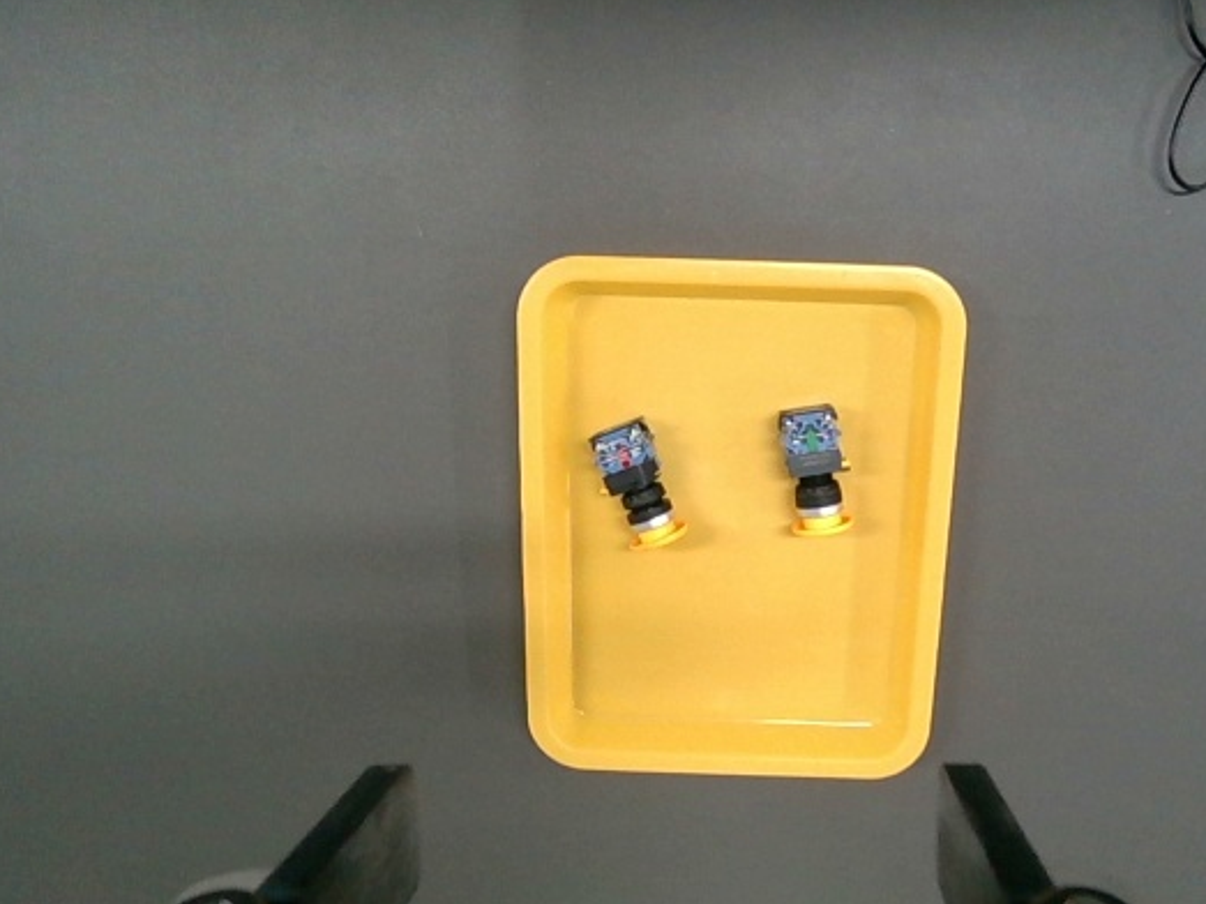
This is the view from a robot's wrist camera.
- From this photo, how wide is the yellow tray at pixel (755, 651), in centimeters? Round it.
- 26 centimeters.
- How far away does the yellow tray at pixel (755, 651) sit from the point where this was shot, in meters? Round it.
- 0.60 meters.
